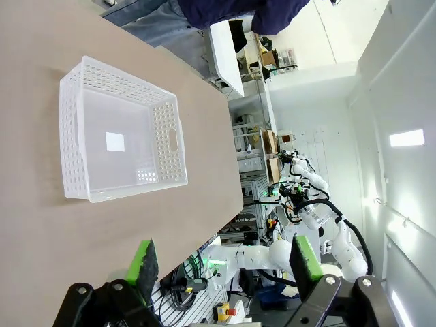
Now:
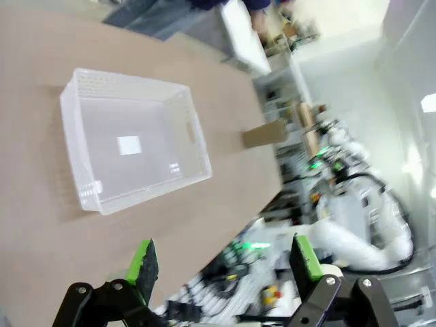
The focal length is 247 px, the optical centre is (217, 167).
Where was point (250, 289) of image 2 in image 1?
[204, 304]
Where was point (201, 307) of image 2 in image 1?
[161, 315]
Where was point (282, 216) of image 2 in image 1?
[237, 238]
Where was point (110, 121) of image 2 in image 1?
[101, 115]
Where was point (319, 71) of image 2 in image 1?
[289, 102]
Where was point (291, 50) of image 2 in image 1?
[264, 78]
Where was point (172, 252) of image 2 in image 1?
hidden
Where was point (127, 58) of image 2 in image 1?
[124, 59]
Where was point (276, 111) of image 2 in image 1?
[242, 136]
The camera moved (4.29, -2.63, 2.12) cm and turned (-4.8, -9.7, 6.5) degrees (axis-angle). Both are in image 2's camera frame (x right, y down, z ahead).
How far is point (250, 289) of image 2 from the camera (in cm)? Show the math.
In image 1: (204, 304)
Lens distortion: too large to triangulate
Estimated depth ≈ 96.9 cm
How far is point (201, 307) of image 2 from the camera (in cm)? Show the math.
In image 1: (161, 315)
Lens distortion: too large to triangulate
Estimated depth ≈ 69.6 cm
